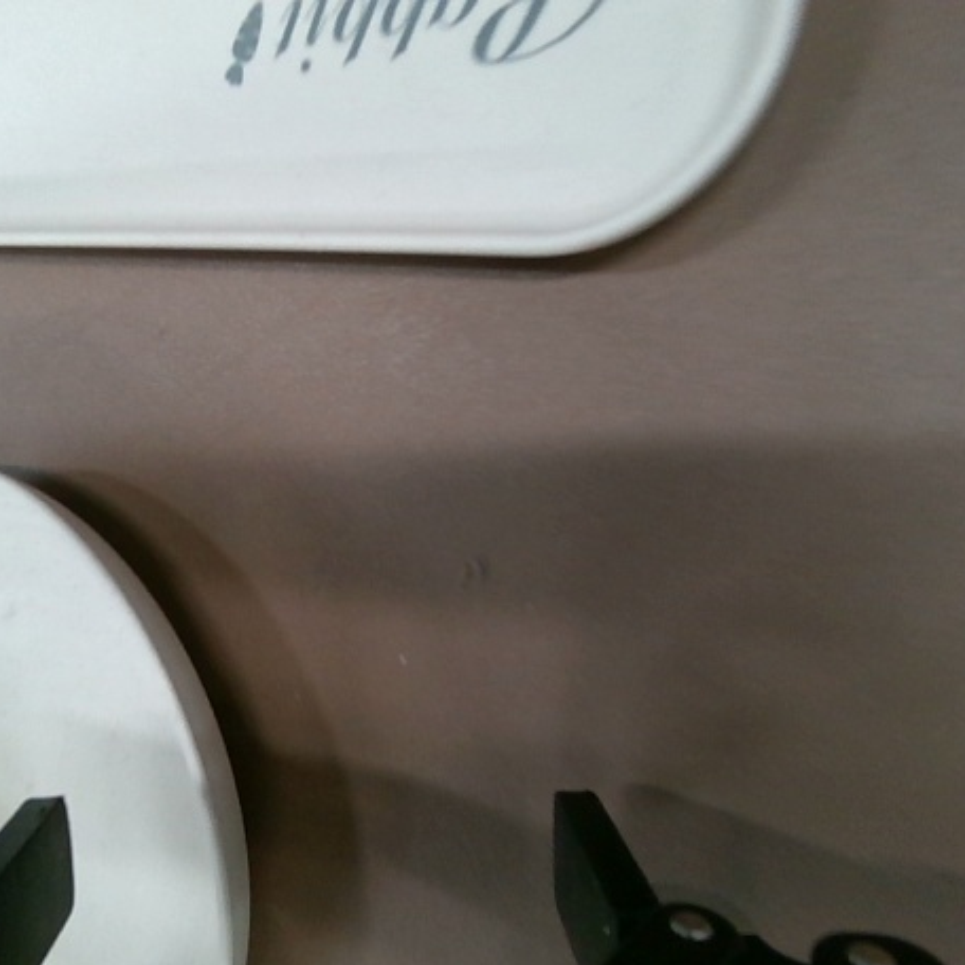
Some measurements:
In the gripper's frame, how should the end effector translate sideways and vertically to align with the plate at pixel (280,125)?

Left by 0.7 centimetres, up by 13.9 centimetres.

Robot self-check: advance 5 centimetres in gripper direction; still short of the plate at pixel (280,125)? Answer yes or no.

No.

